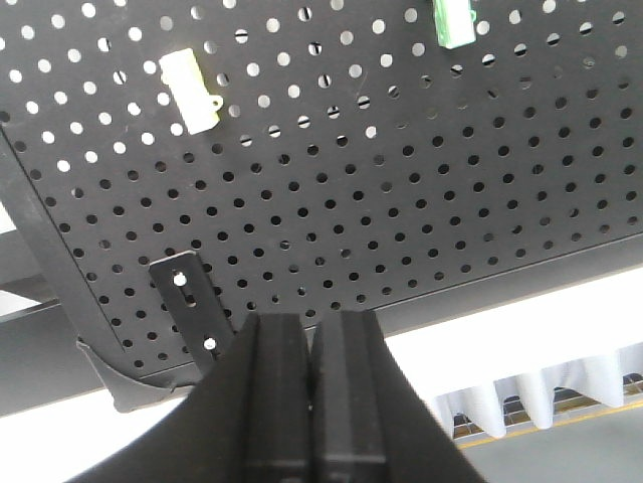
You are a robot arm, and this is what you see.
Would you say the spot at [617, 277] is behind the spot at [557, 382], depth-wise, from the camera's view? Answer: No
how far away is the spot at [617, 277] from the spot at [142, 201]
[cm] No need to be exact. Answer: 28
Distance of the spot at [143, 445] from the lens? [cm] No need to be exact. Answer: 7
Would the spot at [612, 366] be farther from the viewpoint than the spot at [328, 369]? Answer: Yes
